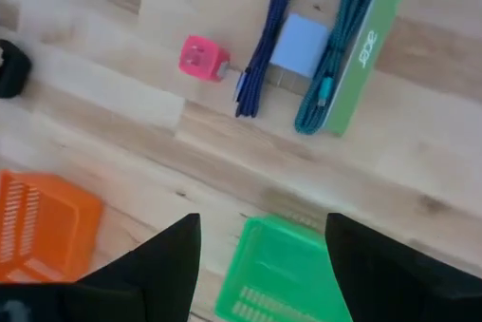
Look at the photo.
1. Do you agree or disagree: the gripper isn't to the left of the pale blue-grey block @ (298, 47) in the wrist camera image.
disagree
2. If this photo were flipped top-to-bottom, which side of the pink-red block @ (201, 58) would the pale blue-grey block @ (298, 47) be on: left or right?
right
